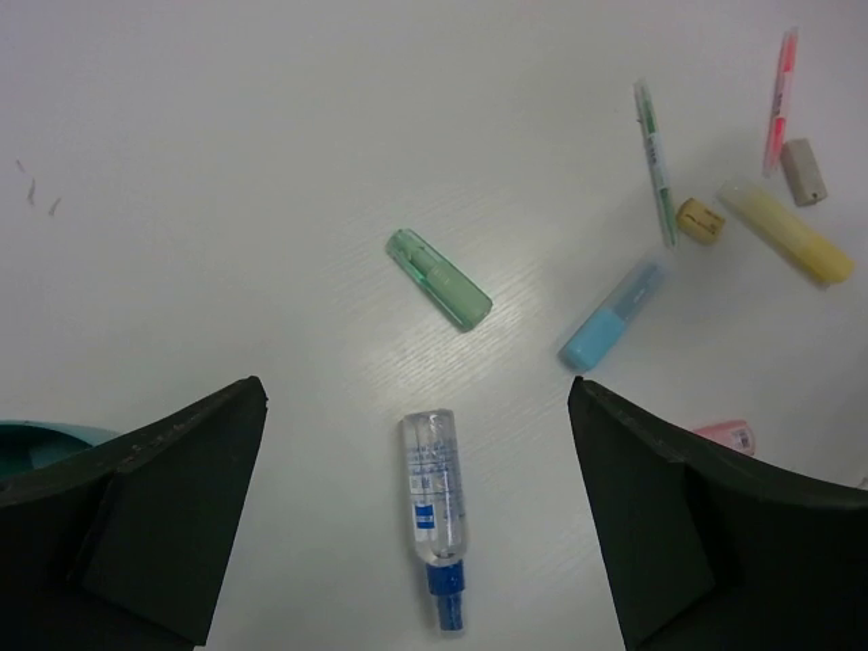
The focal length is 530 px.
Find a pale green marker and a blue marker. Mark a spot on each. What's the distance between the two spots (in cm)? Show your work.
Pale green marker: pixel (640, 88), depth ≈ 43.9 cm
Blue marker: pixel (604, 326), depth ≈ 37.1 cm
Offset across the image ≈ 20.5 cm
Depth offset = 43.9 − 37.1 = 6.8 cm
Straight-line distance = √(offset across the image² + depth offset²) = √(20.5² + 6.8²) = 21.6 cm
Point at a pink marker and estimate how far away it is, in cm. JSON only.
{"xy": [791, 40], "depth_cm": 47.7}
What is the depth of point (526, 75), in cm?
42.5
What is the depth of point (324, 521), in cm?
32.7
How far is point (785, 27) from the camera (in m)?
0.48
